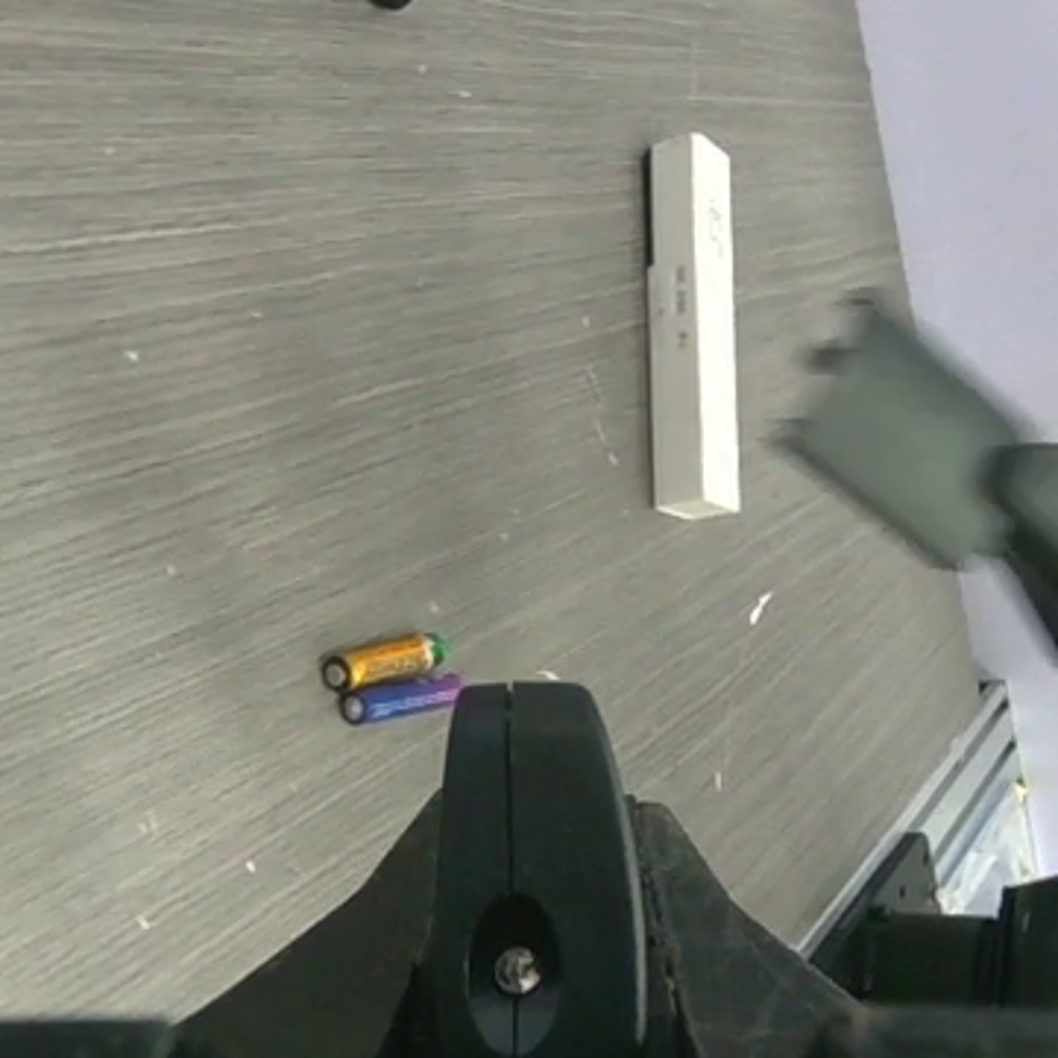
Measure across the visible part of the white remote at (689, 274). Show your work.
Real size ≈ 15.6 cm
Endpoints: (685, 136), (696, 517)
Size in the image = √((696 − 685)² + (517 − 136)²) = 381 px
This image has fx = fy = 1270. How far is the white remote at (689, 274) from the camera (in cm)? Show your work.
Distance from the camera = focal length × real size / size in the image = 1270 × 15.6 / 381 = 52.0 cm
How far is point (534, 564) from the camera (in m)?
0.440
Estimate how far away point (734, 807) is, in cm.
54.3
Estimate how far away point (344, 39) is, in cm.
38.0
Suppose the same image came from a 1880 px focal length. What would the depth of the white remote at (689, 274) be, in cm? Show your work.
Distance from the camera = focal length × real size / size in the image = 1880 × 15.6 / 381 = 77.0 cm
